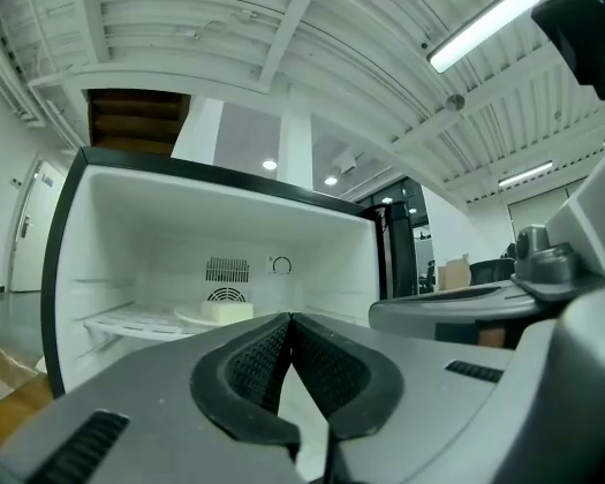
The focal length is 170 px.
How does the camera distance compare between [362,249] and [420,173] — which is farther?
[420,173]

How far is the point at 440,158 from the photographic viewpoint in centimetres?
322.7

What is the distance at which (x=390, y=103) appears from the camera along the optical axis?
208.3 centimetres

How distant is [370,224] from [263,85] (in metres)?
2.282

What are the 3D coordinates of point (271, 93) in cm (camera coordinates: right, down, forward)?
(-36.3, -182.2, 172.0)

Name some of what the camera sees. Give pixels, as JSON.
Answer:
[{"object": "plate", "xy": [188, 315]}]

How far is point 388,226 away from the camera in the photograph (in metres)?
0.320

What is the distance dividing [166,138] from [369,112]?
315.0 centimetres

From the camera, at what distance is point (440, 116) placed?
81.16 inches

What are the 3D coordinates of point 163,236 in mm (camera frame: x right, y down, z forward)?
(-287, -7, 302)

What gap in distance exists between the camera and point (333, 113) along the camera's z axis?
2189mm

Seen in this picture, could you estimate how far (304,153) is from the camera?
1.717 m

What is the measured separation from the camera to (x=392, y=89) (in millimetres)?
1834

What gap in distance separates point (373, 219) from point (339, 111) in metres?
2.718

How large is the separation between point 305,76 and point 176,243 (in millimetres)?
2581

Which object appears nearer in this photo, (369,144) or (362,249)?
(362,249)

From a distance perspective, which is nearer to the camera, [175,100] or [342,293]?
[342,293]

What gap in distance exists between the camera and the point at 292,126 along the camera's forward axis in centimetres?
172.6
